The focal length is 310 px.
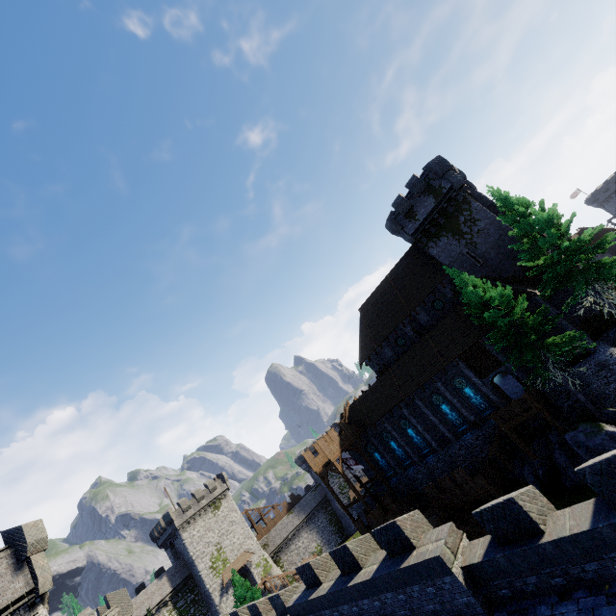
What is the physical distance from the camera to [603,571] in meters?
6.68

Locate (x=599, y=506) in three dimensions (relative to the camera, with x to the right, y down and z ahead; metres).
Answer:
(6.62, 4.52, 7.00)

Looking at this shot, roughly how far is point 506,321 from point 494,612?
57.6 feet

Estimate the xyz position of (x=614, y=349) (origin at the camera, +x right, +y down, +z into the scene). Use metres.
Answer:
(21.38, 2.92, 21.48)

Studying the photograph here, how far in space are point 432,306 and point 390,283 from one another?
6.32 meters

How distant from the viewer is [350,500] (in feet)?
198

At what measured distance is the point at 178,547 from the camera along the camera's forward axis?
49.1 m

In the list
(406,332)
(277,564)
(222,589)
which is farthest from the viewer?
(277,564)

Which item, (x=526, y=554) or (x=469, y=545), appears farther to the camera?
(x=469, y=545)

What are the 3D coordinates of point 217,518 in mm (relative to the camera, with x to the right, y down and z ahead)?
(-15375, 35549, 52062)

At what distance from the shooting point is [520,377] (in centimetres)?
2516

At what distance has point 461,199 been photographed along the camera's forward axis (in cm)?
2823

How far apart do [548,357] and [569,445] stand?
764 cm

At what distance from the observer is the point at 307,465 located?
63.0 meters

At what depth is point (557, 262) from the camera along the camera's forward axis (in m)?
20.6

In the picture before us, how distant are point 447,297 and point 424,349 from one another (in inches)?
223

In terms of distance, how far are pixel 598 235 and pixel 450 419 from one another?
162ft

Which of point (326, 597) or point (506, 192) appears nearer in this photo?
point (326, 597)

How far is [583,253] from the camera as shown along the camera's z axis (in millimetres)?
18938

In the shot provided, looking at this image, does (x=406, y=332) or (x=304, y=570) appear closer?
(x=304, y=570)

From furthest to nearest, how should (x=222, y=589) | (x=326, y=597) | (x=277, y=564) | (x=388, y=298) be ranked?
(x=277, y=564) → (x=222, y=589) → (x=388, y=298) → (x=326, y=597)

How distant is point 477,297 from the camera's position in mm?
22969

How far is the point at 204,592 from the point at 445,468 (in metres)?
42.3
